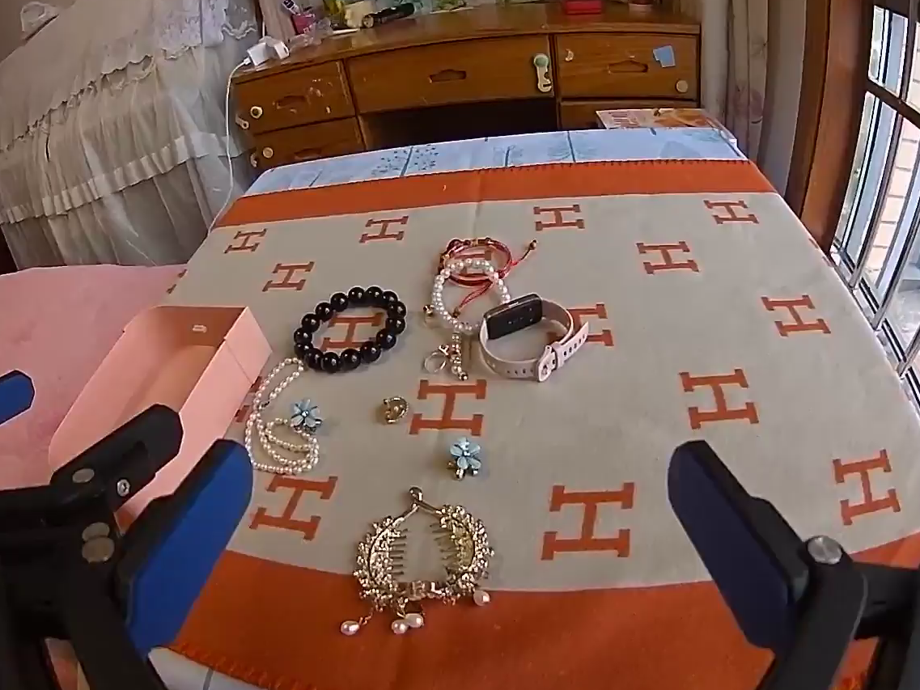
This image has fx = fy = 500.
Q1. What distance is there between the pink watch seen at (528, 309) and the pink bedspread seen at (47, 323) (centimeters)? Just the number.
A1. 94.7

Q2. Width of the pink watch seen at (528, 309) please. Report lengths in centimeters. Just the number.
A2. 6.4

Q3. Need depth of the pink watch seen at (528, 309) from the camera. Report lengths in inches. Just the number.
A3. 13.6

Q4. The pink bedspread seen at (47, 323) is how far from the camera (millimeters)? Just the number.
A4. 727

